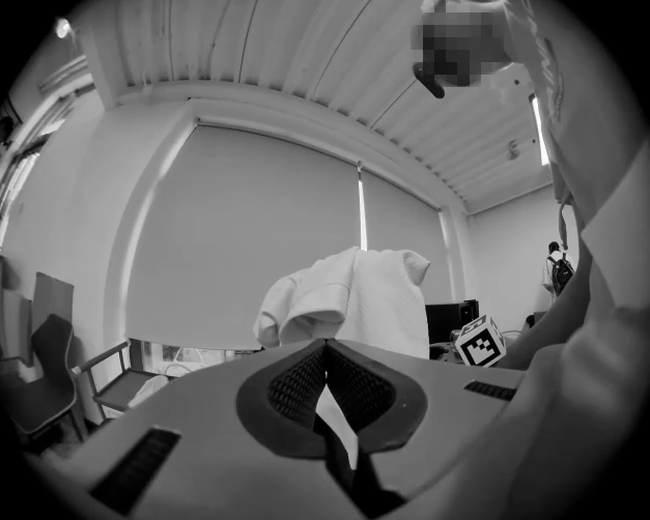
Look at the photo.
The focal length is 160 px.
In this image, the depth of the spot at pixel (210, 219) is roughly 928 mm.
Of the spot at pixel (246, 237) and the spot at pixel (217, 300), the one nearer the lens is the spot at pixel (217, 300).
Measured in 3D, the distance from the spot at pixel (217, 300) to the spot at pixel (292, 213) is 834 mm.
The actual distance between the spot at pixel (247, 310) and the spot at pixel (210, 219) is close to 677 mm.
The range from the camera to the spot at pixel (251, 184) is 1103 mm.
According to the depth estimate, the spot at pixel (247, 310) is 925 mm from the camera.
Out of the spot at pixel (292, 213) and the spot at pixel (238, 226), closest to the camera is the spot at pixel (238, 226).
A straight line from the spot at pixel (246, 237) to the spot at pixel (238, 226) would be 100 mm long.
